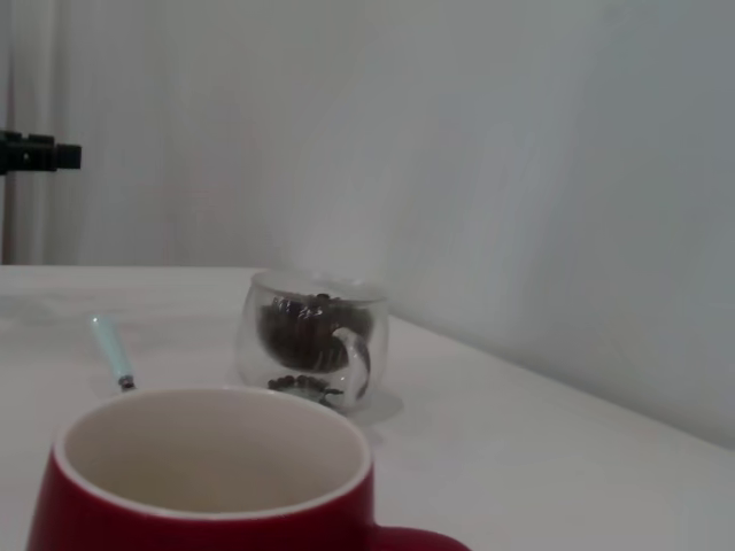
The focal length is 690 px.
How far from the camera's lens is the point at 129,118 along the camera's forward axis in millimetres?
1110

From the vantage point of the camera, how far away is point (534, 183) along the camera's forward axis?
22.89 inches

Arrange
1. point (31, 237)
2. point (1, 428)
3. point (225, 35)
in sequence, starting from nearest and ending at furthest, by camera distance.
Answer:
point (1, 428) → point (225, 35) → point (31, 237)

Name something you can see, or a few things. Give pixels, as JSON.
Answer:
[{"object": "glass", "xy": [311, 339]}, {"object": "red cup", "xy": [207, 482]}]

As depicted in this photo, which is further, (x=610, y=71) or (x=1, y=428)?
(x=610, y=71)

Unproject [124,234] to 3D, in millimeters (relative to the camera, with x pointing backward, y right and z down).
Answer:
(-1148, -411, -70)

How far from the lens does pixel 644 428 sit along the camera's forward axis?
0.493 m

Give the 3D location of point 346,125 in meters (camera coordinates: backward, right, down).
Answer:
(-0.745, -0.031, -0.162)

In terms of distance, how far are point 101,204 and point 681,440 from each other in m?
1.017

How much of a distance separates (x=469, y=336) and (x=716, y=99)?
28.4 centimetres

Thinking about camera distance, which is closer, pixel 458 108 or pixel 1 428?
pixel 1 428

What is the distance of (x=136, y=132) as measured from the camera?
1098 millimetres

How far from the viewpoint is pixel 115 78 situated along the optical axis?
1.133 meters

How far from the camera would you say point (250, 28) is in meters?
0.859

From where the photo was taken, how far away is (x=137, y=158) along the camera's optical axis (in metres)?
1.101

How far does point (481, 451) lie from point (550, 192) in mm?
245

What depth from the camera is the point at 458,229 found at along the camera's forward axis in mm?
644

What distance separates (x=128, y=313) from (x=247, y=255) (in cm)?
30.7
